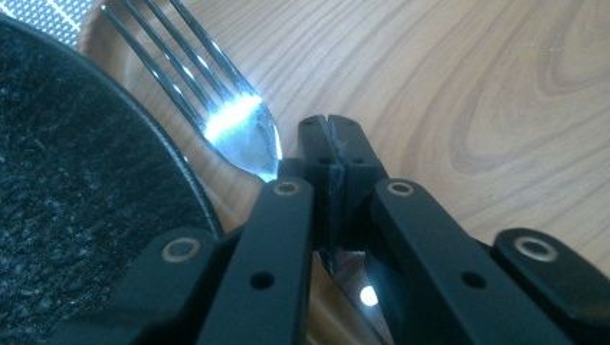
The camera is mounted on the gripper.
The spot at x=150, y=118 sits 9 cm from the camera.
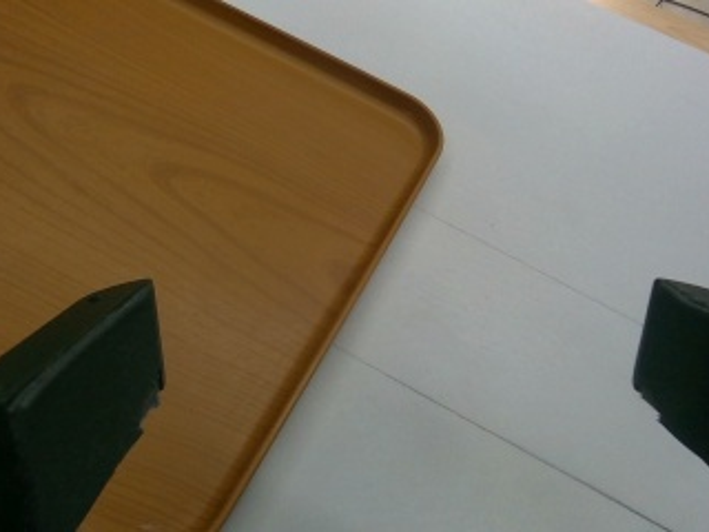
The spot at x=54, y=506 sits 6 cm from the camera.
